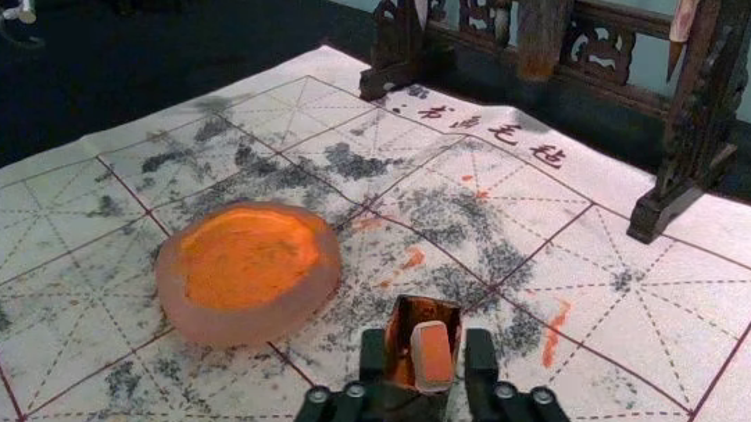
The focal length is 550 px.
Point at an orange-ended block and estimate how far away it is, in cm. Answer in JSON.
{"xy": [432, 357], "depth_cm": 15.6}
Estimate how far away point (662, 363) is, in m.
0.234
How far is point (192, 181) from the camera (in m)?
0.377
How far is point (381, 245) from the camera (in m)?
0.305
